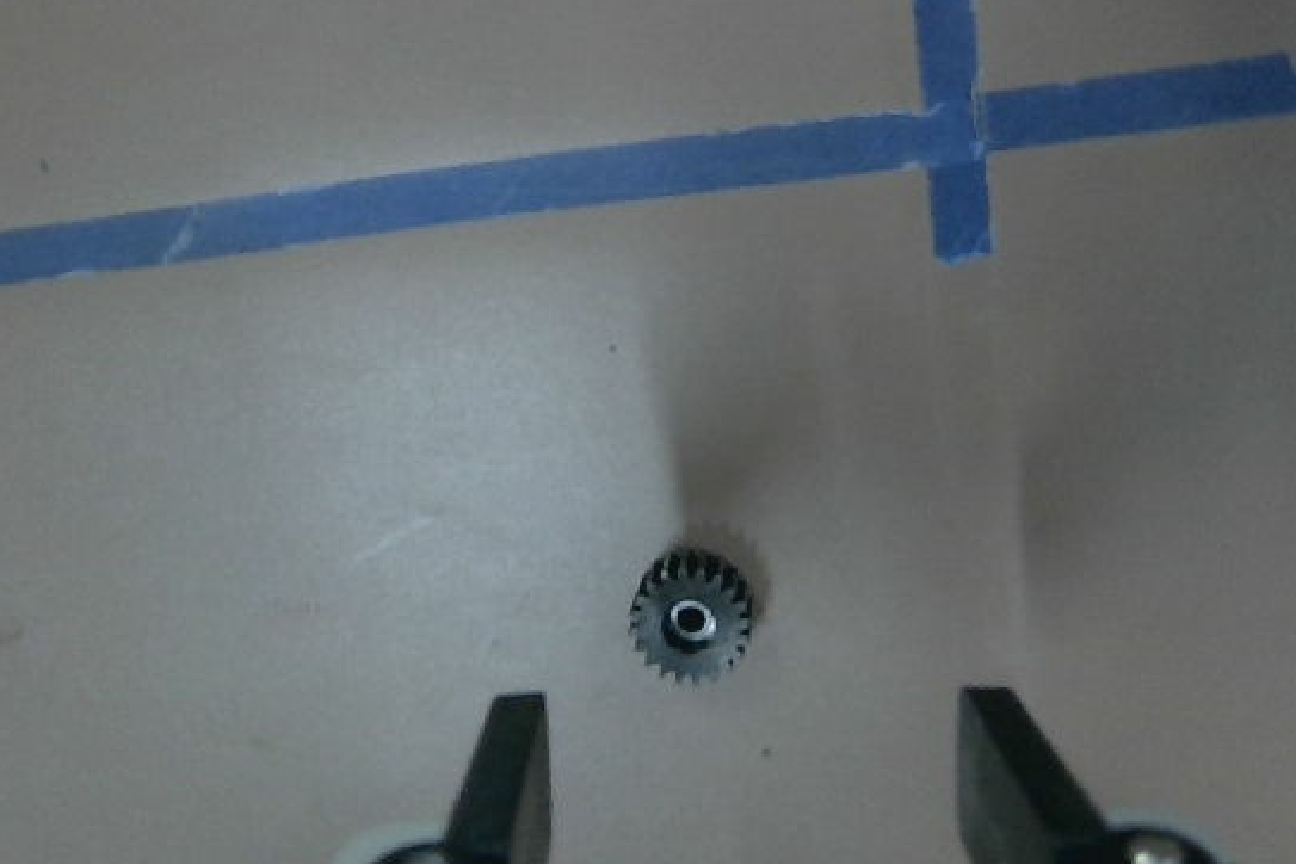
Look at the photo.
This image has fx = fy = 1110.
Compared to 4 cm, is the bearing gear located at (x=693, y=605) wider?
no

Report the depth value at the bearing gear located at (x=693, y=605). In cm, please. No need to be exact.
20 cm

